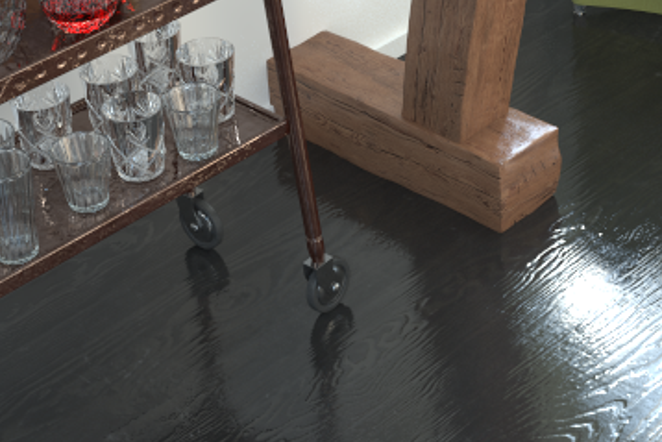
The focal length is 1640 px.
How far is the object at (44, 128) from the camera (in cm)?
257.1
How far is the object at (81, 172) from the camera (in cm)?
246.5
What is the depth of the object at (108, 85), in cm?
262.8
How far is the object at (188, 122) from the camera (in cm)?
257.4
